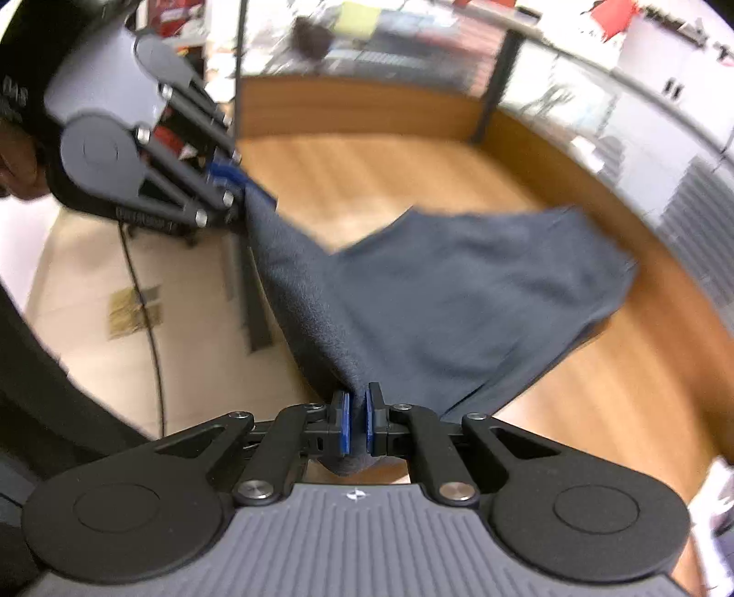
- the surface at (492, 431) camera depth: 3.3 inches.
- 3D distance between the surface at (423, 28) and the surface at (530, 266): 23.1 inches.
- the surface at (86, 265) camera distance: 50.5 inches.
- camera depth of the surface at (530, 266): 16.8 inches.
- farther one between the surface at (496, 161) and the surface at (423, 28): The surface at (496, 161).
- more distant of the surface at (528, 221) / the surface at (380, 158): The surface at (380, 158).
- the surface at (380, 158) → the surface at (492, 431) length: 25.9 inches.
